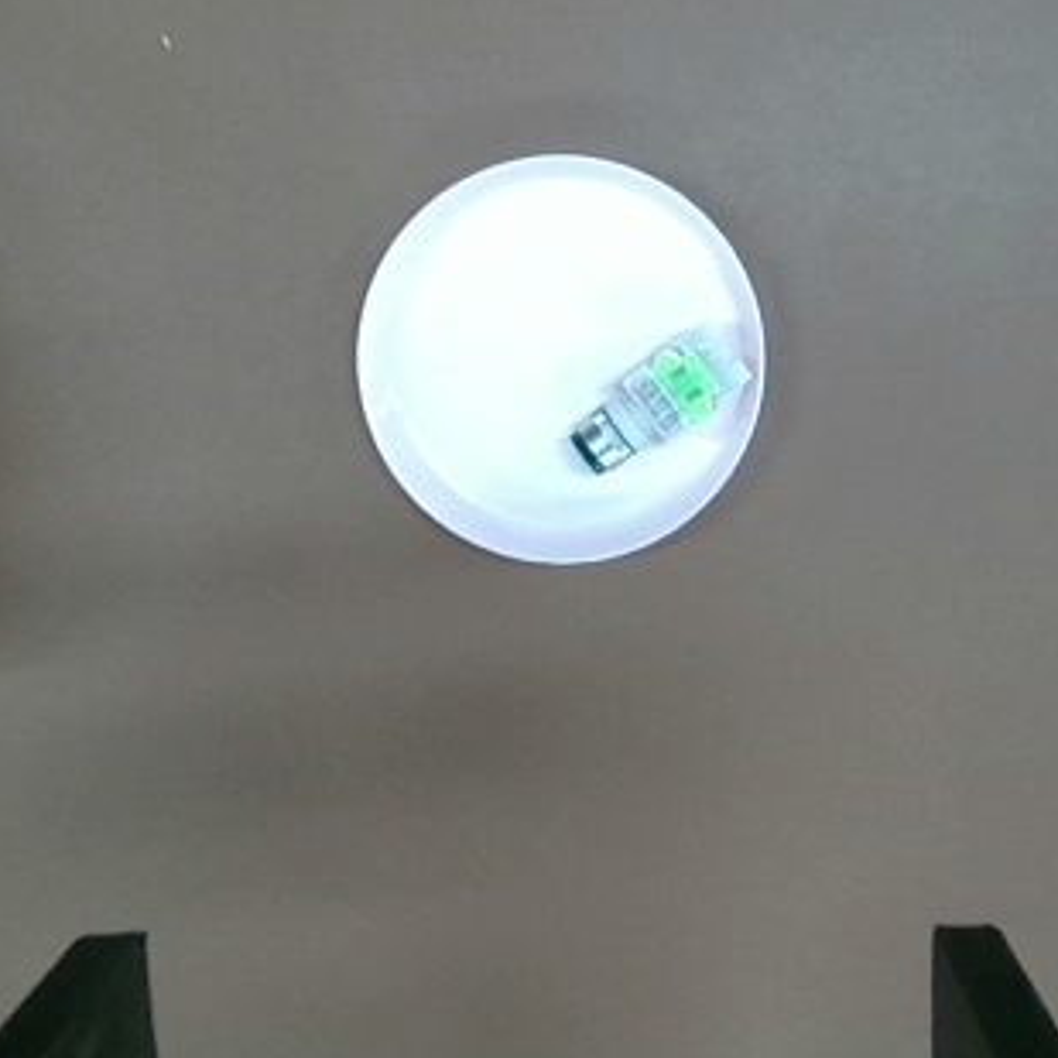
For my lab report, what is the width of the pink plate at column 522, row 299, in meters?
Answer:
0.185m
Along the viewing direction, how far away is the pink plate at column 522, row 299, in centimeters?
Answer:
60.7cm
